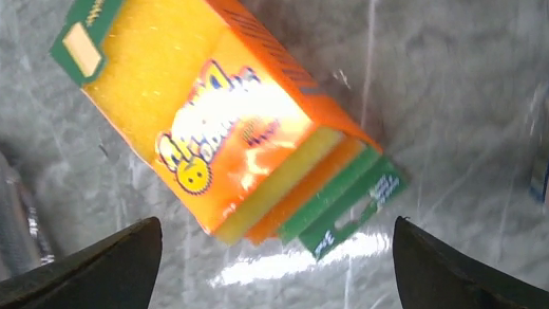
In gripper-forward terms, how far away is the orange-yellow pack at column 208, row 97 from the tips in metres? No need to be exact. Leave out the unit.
0.05
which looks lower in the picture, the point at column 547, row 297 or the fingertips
the point at column 547, row 297
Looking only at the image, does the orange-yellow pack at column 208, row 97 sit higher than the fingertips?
yes
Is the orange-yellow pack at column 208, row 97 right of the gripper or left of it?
left
